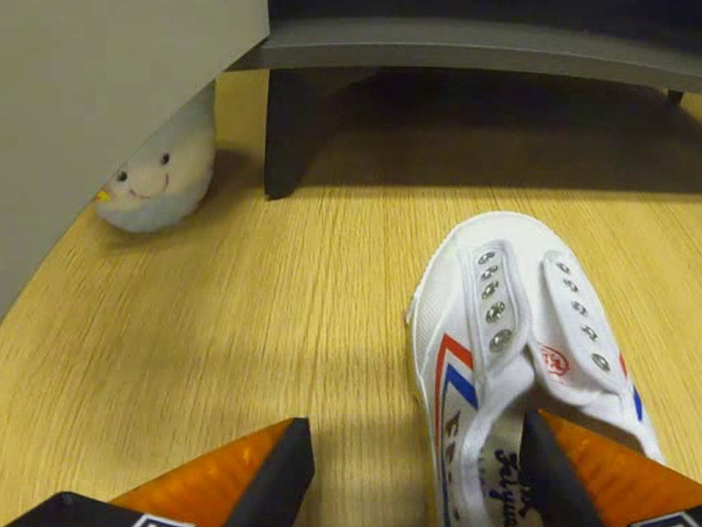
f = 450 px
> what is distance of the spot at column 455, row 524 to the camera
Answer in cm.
Roughly 11.7 cm.
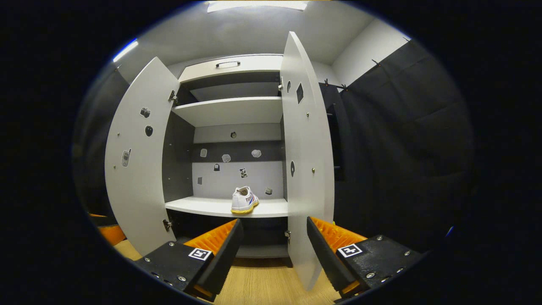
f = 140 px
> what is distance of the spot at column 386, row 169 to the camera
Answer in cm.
Roughly 59.7 cm.
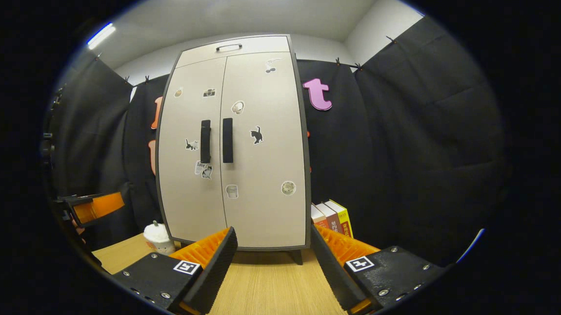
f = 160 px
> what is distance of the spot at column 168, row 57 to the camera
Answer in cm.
Roughly 117.2 cm.
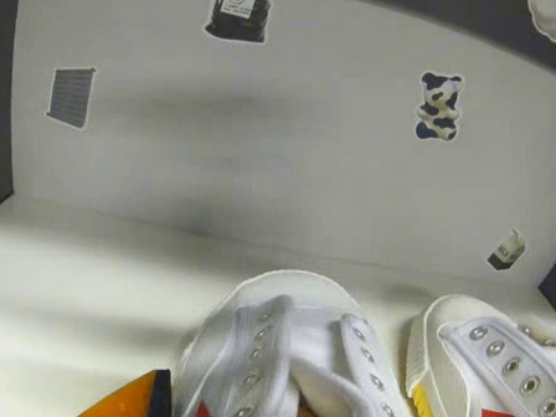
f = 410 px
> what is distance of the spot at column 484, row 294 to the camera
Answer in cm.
Roughly 33.2 cm.
